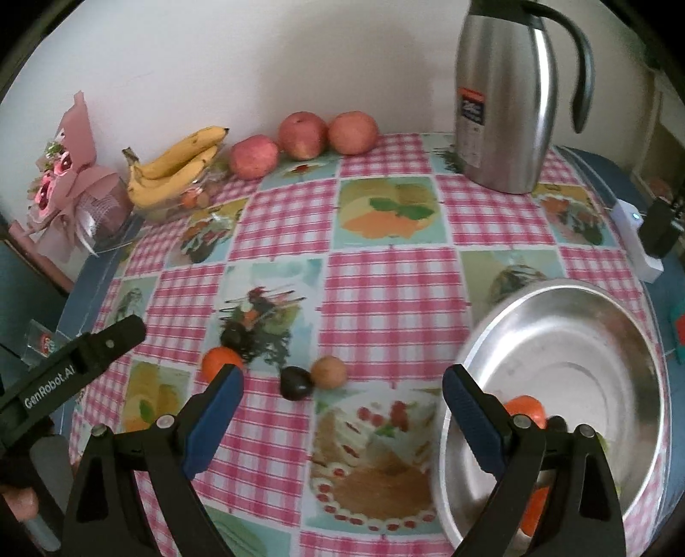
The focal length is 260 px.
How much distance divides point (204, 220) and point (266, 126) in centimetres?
18.9

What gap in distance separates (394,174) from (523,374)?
265mm

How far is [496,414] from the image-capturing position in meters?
0.07

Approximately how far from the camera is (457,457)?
0.14m

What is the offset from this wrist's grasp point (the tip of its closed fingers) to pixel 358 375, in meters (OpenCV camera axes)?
(0.011, 0.024, 0.062)

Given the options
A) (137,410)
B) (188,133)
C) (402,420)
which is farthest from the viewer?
(188,133)

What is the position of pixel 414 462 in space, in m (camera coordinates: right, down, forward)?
(0.050, 0.116, 0.149)

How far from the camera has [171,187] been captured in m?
0.32

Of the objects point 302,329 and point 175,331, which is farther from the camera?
point 175,331

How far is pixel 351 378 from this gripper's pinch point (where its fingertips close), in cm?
6.7

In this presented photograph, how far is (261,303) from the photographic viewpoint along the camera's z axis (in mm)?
244

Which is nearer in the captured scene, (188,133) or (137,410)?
(137,410)

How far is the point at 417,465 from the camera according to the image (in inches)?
5.82

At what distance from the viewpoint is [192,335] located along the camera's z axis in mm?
241

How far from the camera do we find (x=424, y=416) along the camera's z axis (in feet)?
0.54

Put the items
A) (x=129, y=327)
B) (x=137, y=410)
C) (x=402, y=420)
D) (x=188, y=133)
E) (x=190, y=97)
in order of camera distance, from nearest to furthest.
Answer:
(x=129, y=327), (x=402, y=420), (x=137, y=410), (x=190, y=97), (x=188, y=133)

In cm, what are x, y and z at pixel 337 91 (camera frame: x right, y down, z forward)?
(-0.7, -30.8, 31.1)

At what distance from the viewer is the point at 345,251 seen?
0.827 feet

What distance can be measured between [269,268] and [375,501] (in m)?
0.23

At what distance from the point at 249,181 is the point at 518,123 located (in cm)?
38.1

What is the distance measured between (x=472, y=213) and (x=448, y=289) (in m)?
0.10

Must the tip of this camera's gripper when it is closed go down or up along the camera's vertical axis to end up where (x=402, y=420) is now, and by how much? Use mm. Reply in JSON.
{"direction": "down", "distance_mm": 52}

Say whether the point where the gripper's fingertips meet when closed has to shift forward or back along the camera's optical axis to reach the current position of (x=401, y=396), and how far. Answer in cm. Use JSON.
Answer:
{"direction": "forward", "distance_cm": 4.7}

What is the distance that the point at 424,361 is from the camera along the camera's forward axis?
185mm

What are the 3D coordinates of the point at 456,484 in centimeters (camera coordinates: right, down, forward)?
(7.3, 12.1, 12.3)

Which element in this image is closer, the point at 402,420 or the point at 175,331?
the point at 402,420

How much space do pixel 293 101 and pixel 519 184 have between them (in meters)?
0.35
